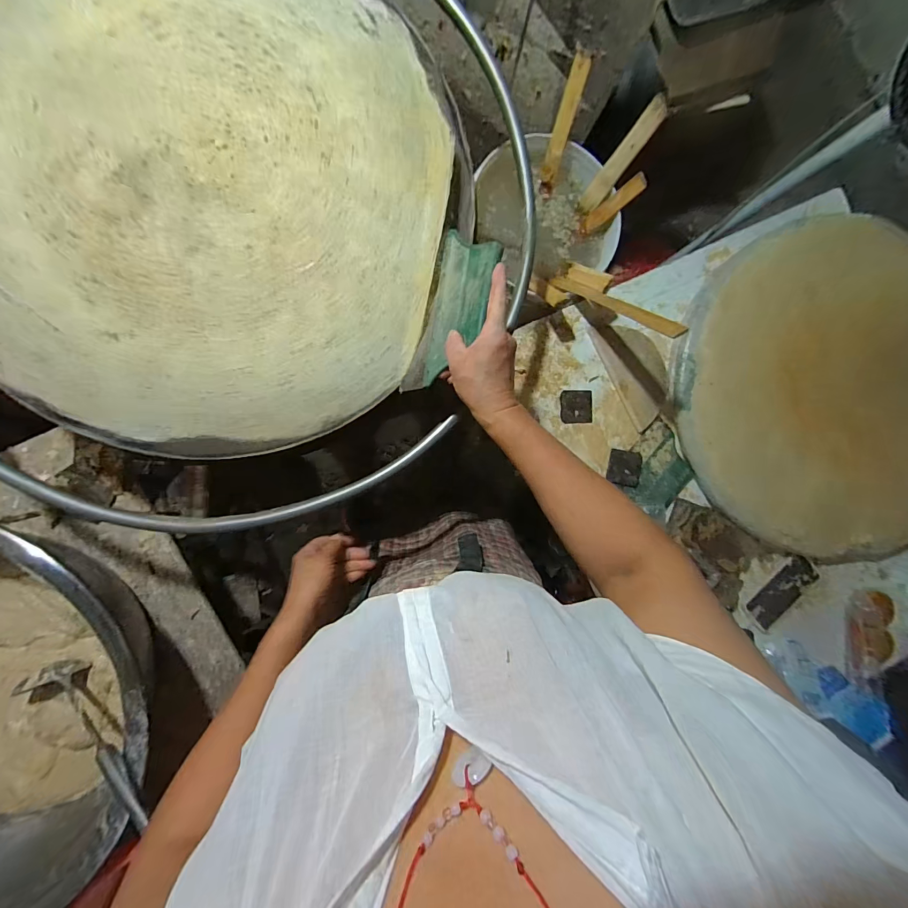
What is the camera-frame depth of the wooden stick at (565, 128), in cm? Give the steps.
Edge pixels: (586, 50), (544, 188)
Actual size across the line of sight: about 24.9 cm
Size in the image = sqrt((586 - 544)^2 + (188 - 50)^2) = 144 px
Focal length: about 390 px
Depth = focal length * actual size / size in the image = 390 * 24.9 / 144 = 67.4 cm
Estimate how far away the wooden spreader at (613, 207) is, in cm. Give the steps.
Edge pixels: (581, 232), (646, 180)
Actual size across the line of sight: about 15.3 cm
Size in the image = sqrt((646 - 581)^2 + (232 - 180)^2) = 83 px
Depth = focal length * actual size / size in the image = 390 * 15.3 / 83 = 71.9 cm
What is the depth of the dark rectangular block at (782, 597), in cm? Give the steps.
Edge pixels: (811, 563), (754, 620)
Actual size across the line of sight: about 16.0 cm
Size in the image = sqrt((811 - 754)^2 + (620 - 563)^2) = 81 px
Depth = focal length * actual size / size in the image = 390 * 16.0 / 81 = 77.0 cm
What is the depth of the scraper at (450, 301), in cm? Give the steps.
Edge pixels: (453, 229), (403, 391)
Actual size across the line of sight: about 19.6 cm
Size in the image = sqrt((453 - 403)^2 + (391 - 229)^2) = 170 px
Depth = focal length * actual size / size in the image = 390 * 19.6 / 170 = 45.0 cm
